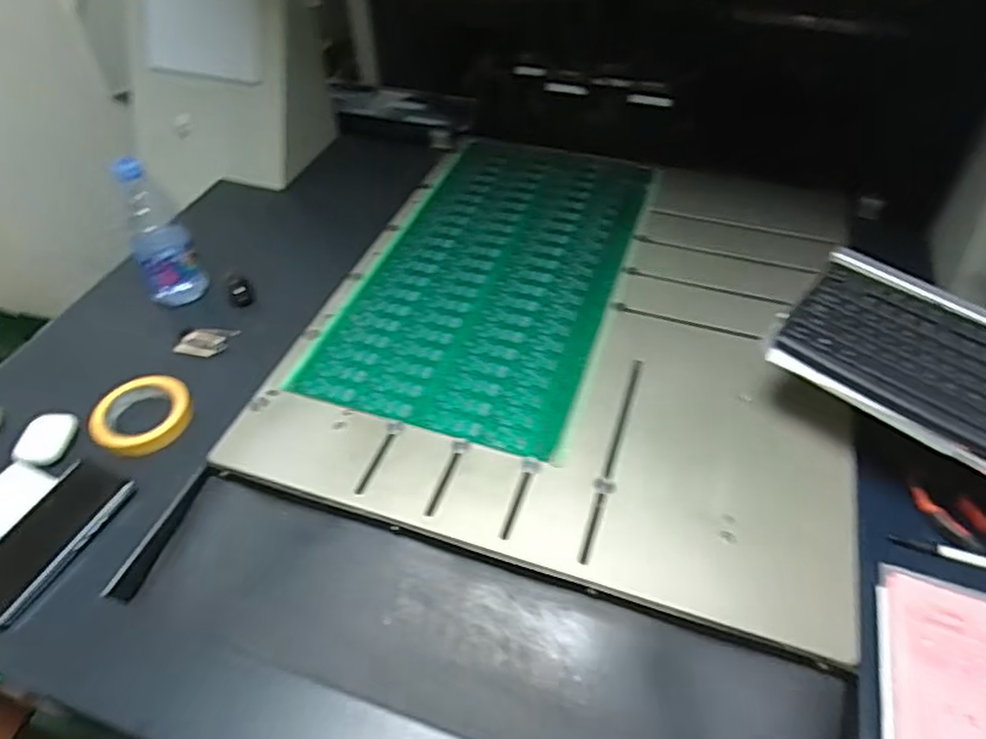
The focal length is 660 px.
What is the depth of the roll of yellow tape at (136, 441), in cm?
74.9
